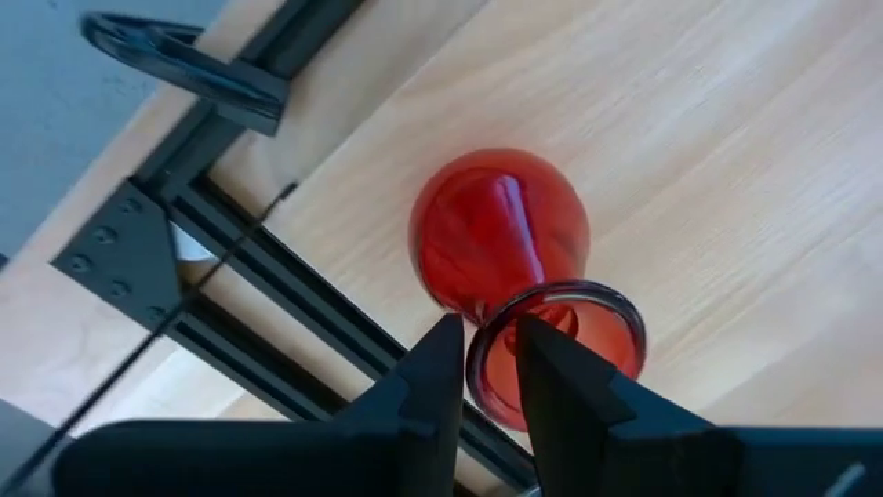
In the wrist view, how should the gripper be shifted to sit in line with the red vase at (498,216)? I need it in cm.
0.6 to the right / 1.9 up
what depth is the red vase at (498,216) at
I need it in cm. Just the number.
13.8
